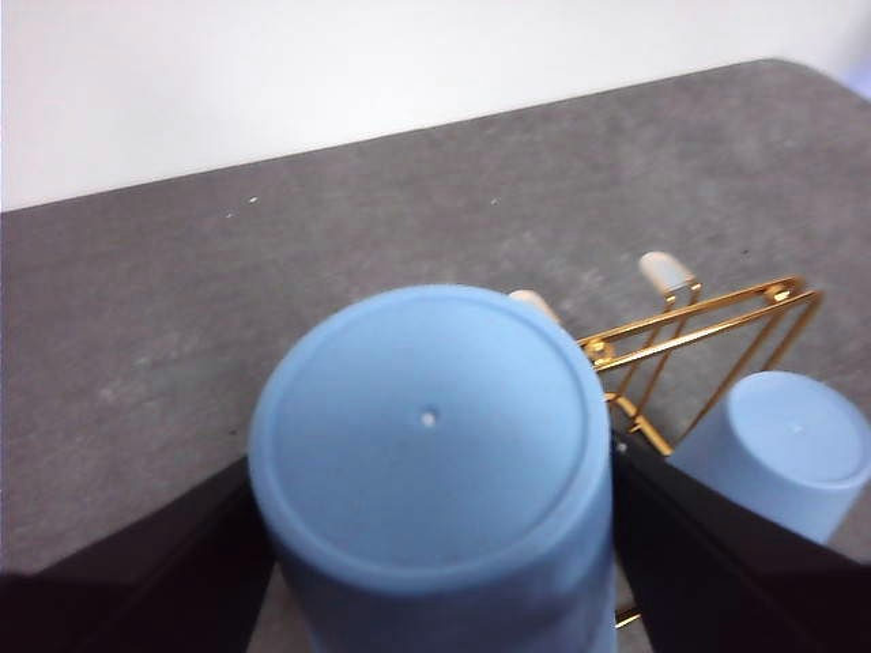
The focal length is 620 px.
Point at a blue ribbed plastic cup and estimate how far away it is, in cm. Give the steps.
Pixel: (430, 472)
Endpoints: (251, 474), (609, 467)
Apparent size = √((609 − 251)² + (474 − 467)²) = 358 px
True size ≈ 5.2 cm
Distance = focal length × true size / apparent size = 620 × 5.2 / 358 = 9.0 cm
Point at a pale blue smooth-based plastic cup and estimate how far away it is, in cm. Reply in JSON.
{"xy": [781, 448], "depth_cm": 24.0}
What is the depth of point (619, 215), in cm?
58.2
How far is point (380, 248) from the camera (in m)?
0.525
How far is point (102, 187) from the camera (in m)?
0.539
